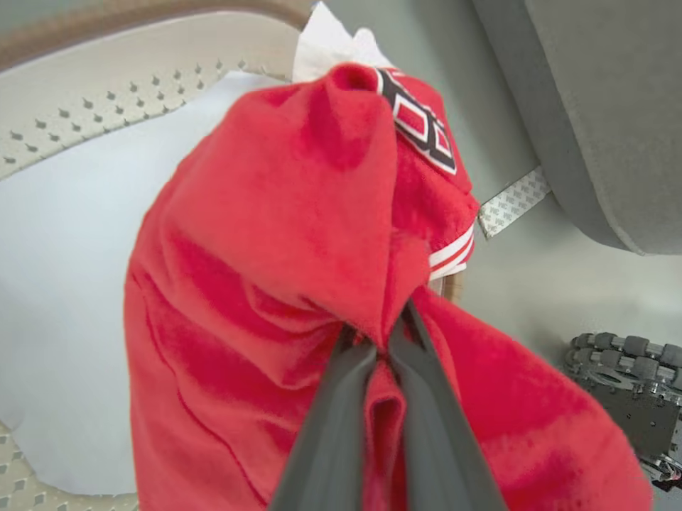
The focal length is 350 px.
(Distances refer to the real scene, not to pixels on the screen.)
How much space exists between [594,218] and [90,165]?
42.9 cm

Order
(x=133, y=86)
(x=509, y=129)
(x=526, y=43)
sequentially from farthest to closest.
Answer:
(x=509, y=129), (x=526, y=43), (x=133, y=86)

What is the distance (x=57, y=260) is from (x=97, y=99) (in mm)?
103

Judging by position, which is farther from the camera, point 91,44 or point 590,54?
point 590,54

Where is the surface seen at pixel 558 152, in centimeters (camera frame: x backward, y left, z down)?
(-32.6, -21.7, -10.4)

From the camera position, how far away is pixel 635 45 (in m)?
0.236

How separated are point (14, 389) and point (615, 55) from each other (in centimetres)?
48.2

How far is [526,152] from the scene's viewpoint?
37.8 cm

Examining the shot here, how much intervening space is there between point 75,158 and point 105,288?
8.3 centimetres

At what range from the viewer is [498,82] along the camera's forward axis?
14.72 inches

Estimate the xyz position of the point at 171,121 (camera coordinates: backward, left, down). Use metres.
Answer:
(-0.247, 0.114, -0.091)

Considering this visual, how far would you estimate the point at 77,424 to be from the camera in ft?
0.746

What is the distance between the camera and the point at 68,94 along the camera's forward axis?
0.618ft

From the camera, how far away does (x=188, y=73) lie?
0.217 m

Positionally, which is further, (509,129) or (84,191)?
(509,129)

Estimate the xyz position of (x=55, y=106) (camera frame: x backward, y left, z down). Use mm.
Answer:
(-190, 147, -77)

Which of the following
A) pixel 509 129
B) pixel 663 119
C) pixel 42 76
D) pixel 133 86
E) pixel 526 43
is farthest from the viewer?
pixel 509 129

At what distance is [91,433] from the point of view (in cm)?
22.7

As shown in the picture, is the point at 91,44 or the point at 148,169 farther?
the point at 148,169

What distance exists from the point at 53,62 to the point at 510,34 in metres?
0.343

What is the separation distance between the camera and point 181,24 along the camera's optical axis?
7.33 inches

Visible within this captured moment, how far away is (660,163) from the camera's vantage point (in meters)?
0.258

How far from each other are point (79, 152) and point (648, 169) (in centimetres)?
42.4
